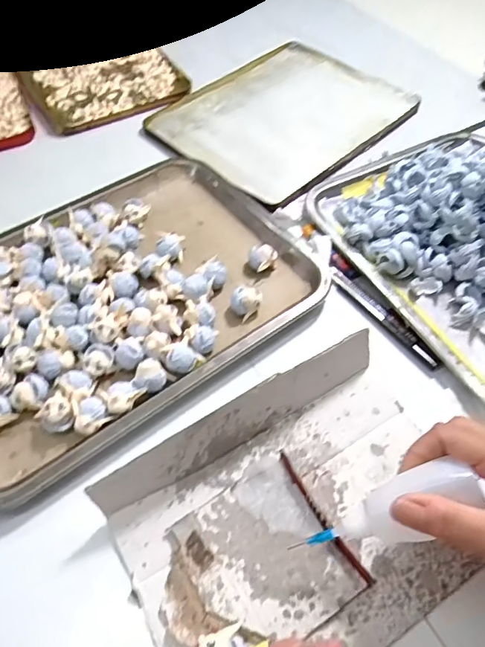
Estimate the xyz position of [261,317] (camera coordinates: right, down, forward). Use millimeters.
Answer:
(17, -6, 412)

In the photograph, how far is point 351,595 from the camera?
288 millimetres

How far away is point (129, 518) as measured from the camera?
31.3 centimetres

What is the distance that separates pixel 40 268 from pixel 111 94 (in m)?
0.315

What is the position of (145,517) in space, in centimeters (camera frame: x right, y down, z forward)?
(-6.7, 13.4, 31.5)

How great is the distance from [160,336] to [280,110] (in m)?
0.381

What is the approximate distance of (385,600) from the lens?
0.291 metres

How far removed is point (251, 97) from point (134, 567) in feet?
1.836

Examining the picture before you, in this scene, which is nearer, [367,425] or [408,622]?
[408,622]

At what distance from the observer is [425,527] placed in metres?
0.248

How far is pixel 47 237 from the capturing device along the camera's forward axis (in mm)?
442

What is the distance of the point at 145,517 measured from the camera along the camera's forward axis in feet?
1.033

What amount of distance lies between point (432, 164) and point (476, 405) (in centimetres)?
25.6

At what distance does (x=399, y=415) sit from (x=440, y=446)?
0.293ft

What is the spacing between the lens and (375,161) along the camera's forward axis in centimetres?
51.4

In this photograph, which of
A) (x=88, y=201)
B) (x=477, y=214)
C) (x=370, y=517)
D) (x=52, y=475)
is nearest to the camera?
(x=370, y=517)

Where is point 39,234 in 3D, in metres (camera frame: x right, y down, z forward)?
(-0.195, -0.085, 0.440)

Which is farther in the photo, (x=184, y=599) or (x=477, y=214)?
(x=477, y=214)

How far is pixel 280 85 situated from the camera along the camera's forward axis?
622 millimetres

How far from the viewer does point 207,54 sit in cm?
65.7

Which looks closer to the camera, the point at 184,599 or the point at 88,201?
the point at 184,599

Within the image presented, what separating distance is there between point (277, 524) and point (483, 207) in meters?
0.328

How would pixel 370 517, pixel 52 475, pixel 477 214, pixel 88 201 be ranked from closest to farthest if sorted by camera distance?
pixel 370 517 → pixel 52 475 → pixel 477 214 → pixel 88 201
